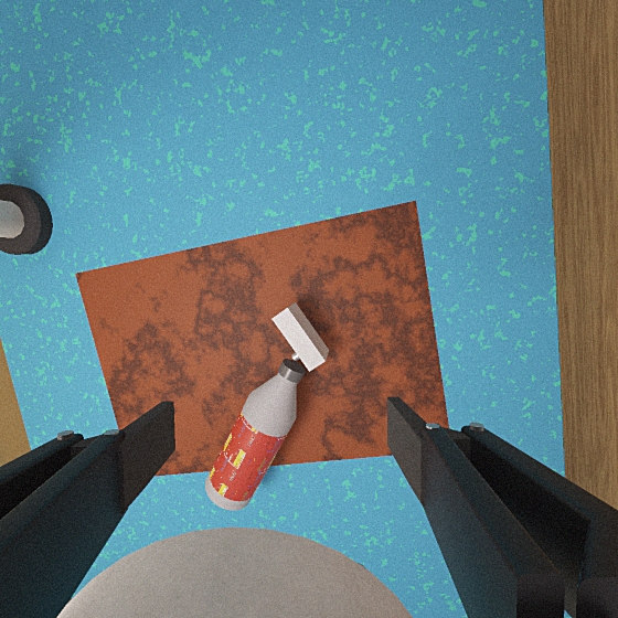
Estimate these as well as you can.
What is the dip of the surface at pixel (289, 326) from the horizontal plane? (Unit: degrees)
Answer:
Approximately 0 deg.
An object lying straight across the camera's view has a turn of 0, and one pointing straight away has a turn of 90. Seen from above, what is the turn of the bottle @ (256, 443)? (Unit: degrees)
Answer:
Approximately 63 deg.
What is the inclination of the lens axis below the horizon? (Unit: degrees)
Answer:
Approximately 77 deg.
